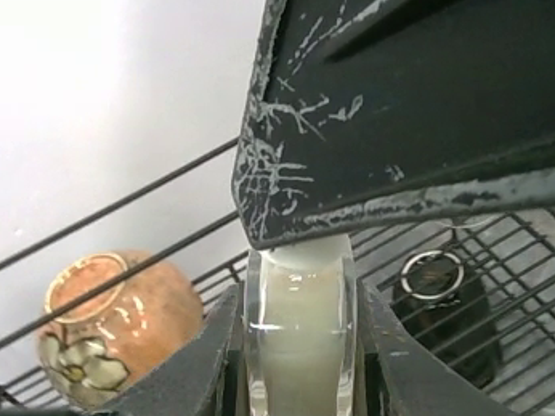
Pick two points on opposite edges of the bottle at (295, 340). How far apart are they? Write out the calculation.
Physical size ≈ 2.0 cm
Edges: (248, 342), (357, 338)
Apparent size = √((357 − 248)² + (342 − 338)²) = 109 px
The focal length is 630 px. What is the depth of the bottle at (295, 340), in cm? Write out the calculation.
Depth = focal length × physical size / apparent size = 630 × 2.0 / 109 = 11.6 cm
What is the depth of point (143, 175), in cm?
61.5
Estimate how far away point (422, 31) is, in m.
0.069
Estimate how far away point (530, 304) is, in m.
0.581
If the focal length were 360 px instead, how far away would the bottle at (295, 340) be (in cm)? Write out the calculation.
Depth = focal length × physical size / apparent size = 360 × 2.0 / 109 = 6.6 cm
